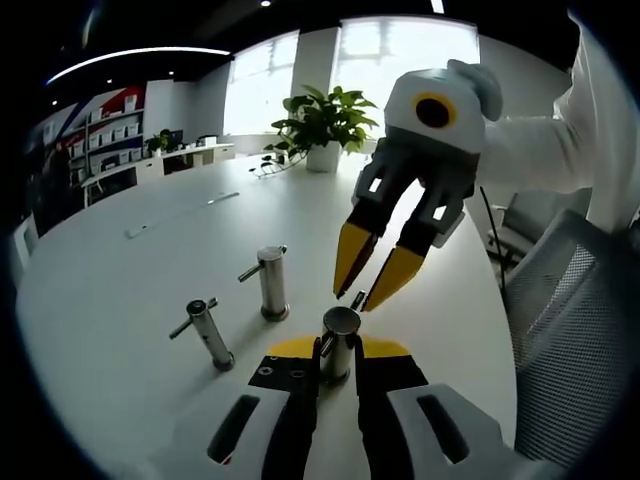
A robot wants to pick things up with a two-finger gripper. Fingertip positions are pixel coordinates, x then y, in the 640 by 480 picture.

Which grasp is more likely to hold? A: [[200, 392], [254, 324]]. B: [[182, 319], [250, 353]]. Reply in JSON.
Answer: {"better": "B", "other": "slips"}

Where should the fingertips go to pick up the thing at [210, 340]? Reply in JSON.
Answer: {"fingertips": [[182, 338], [233, 345]]}

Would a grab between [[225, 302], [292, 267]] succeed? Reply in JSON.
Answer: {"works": true}

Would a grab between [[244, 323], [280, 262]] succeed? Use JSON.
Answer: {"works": true}

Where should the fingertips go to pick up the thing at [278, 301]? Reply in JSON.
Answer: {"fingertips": [[249, 286], [293, 289]]}

